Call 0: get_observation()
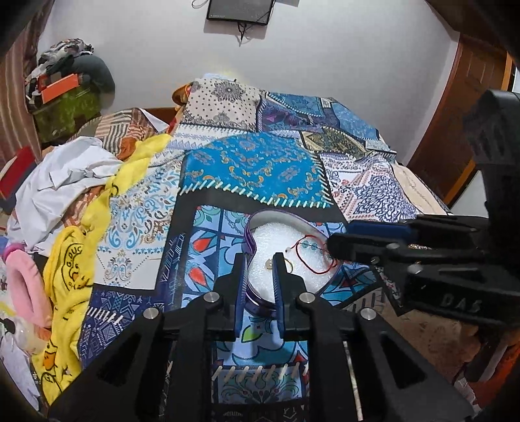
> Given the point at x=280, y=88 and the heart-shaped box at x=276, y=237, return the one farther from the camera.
the point at x=280, y=88
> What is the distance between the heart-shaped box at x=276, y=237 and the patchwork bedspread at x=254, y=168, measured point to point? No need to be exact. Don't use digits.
fourteen centimetres
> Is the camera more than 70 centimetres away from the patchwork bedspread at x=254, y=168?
no
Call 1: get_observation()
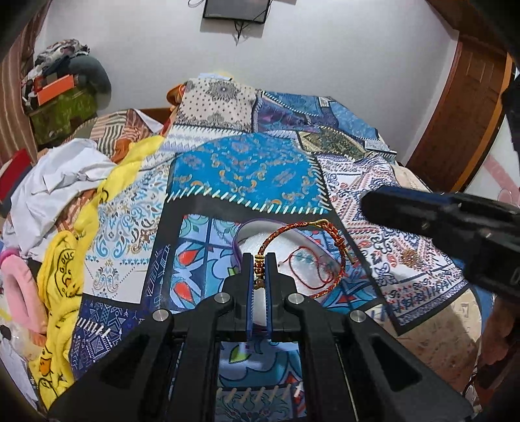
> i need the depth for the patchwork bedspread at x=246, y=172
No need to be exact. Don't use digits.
twenty-eight centimetres
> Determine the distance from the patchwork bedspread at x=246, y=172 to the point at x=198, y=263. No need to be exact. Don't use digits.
fifteen centimetres
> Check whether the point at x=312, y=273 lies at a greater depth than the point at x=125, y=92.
no
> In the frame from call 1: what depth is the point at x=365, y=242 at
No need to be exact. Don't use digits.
nineteen centimetres
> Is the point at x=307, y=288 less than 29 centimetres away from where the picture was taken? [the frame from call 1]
yes
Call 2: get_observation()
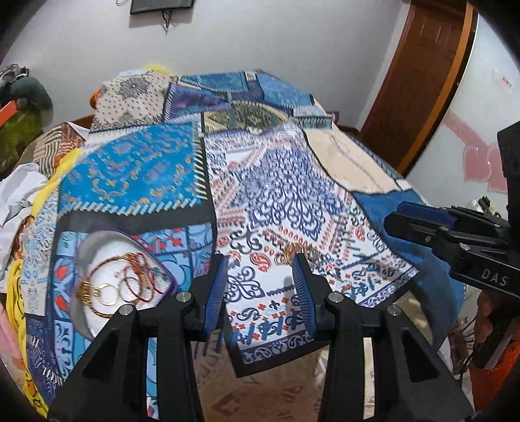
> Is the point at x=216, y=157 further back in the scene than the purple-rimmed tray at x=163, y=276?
yes
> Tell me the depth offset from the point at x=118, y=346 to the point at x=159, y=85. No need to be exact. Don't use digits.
forty centimetres
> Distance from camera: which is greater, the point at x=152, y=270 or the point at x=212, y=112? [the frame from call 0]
the point at x=212, y=112
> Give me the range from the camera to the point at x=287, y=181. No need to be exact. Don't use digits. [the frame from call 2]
twenty centimetres
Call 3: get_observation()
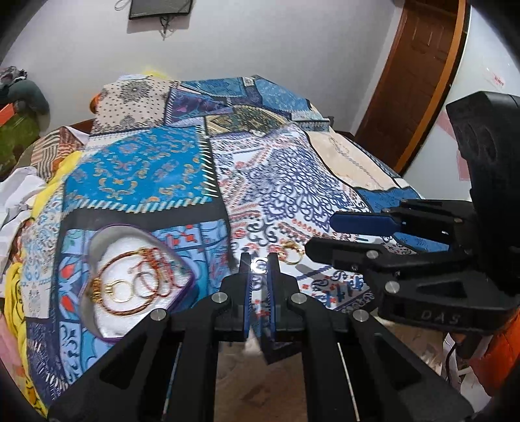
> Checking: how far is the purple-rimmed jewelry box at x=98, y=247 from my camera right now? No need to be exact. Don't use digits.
thirteen centimetres
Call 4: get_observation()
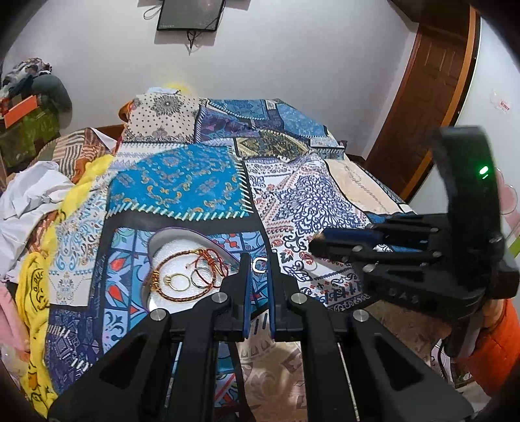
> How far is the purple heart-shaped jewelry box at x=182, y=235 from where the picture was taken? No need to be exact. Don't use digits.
twenty centimetres
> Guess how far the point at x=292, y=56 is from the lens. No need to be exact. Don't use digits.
one hundred eighteen centimetres
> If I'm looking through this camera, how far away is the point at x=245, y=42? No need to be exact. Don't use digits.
one hundred three centimetres
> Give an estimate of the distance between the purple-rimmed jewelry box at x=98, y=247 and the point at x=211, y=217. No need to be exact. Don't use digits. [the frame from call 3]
twelve centimetres
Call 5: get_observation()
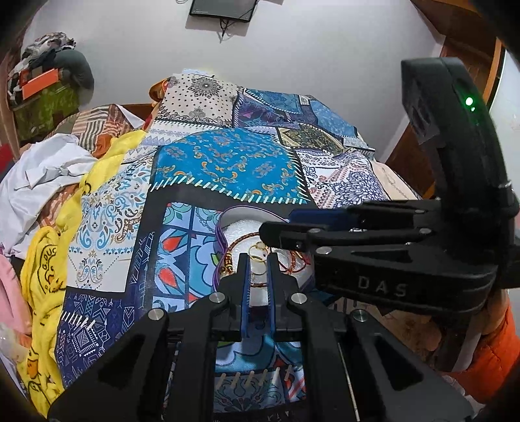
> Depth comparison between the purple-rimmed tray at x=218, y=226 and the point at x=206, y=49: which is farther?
the point at x=206, y=49
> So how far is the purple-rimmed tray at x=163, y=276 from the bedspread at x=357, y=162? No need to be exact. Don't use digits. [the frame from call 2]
thirty-five centimetres
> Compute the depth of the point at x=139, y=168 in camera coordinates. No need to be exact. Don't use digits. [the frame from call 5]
twenty-two centimetres
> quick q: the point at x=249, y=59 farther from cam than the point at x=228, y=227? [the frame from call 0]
yes
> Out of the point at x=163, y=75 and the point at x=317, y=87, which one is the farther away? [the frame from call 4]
the point at x=317, y=87
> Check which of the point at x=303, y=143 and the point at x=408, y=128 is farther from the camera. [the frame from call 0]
the point at x=408, y=128
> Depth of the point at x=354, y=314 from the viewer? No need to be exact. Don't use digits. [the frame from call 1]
six centimetres
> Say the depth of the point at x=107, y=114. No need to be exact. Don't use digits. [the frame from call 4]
one hundred three centimetres
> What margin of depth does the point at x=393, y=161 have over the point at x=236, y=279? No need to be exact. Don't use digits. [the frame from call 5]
one hundred seventy-six centimetres
